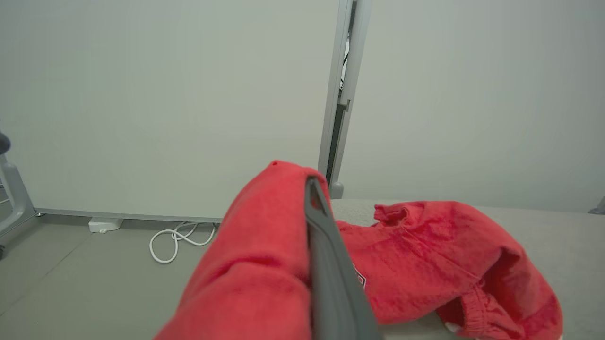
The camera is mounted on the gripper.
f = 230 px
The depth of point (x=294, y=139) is 67.7 cm.
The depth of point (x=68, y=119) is 62.0 cm.
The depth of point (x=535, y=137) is 69.3 cm.
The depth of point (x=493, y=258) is 17.4 cm.
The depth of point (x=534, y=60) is 59.3 cm.
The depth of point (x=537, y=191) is 78.5 cm.
